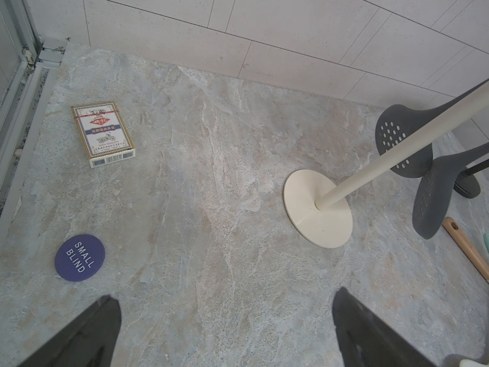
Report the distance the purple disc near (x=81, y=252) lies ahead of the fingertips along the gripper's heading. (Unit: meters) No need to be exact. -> 0.13 m
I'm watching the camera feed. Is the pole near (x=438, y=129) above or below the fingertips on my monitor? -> above
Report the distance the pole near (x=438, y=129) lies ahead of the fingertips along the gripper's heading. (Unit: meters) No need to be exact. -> 0.16 m
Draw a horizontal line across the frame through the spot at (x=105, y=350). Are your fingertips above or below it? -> above
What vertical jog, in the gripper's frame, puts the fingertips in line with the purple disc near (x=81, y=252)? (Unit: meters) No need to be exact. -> down: 0.10 m
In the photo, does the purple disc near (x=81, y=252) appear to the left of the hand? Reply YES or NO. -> YES
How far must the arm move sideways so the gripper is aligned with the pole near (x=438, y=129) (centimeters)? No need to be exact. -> right: 22 cm
